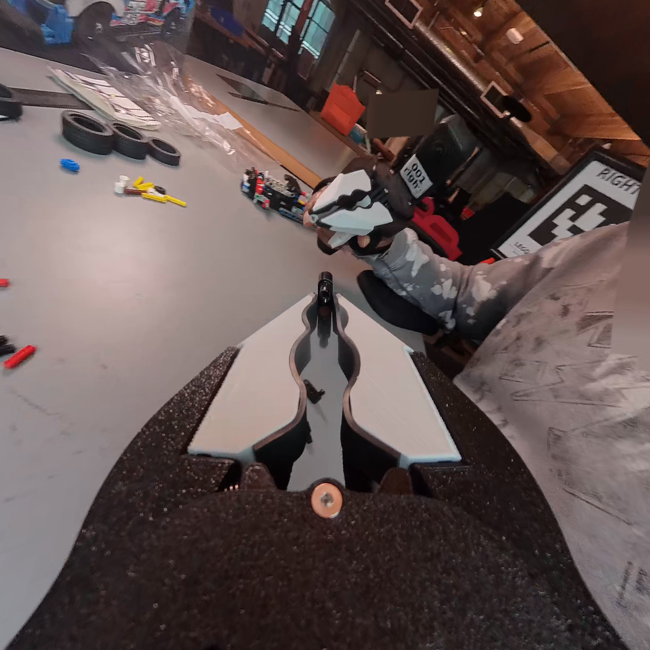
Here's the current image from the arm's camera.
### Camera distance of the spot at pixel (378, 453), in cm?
6.7 centimeters.

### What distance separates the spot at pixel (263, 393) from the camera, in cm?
That's 7.9 centimeters.

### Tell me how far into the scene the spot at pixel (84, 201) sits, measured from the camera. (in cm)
Around 25.4 centimeters.

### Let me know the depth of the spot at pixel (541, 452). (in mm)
225 millimeters from the camera.

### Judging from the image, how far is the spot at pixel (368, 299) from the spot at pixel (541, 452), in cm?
Looks like 28.5 centimeters.

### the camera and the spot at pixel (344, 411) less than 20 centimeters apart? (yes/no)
yes

